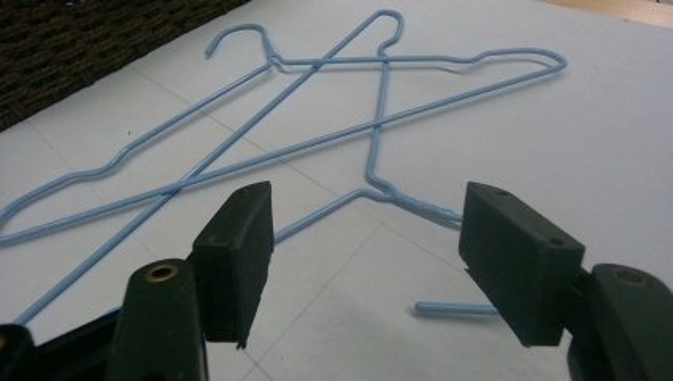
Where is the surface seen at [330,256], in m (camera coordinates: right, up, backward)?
(-0.003, -0.034, -0.179)

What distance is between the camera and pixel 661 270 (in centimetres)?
16.0

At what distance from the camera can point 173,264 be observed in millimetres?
69

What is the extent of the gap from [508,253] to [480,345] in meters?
0.09

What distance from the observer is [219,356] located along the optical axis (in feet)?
0.50

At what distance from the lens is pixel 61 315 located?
170 millimetres

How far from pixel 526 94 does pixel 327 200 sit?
16.6 centimetres

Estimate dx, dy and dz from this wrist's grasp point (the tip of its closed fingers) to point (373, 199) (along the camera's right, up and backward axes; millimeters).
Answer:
(13, 1, -86)

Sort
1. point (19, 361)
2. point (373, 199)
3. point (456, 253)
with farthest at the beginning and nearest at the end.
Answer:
point (373, 199)
point (456, 253)
point (19, 361)

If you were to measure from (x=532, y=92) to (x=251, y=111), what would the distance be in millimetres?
205

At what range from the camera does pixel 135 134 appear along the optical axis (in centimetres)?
25.4

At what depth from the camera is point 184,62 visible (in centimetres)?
30.9

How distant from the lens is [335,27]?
0.33 m

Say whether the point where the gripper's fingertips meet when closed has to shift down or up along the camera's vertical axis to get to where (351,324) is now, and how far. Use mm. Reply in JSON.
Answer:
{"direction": "down", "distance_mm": 55}

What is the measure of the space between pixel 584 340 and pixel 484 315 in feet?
0.32

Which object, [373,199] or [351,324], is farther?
[373,199]

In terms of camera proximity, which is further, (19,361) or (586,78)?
(586,78)

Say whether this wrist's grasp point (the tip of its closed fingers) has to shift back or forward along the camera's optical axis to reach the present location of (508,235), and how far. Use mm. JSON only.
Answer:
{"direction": "back", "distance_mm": 34}

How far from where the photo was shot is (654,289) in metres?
0.06

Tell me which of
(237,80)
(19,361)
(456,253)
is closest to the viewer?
(19,361)

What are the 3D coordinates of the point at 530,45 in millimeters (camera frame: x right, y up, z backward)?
(162, 120, -284)

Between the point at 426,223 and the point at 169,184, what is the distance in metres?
0.16

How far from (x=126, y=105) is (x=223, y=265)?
0.27 meters

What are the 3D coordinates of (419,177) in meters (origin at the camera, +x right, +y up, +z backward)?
(0.050, 0.008, -0.207)

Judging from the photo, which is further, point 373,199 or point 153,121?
point 153,121

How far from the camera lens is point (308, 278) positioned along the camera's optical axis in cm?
17.2

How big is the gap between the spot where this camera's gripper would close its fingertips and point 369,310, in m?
0.07
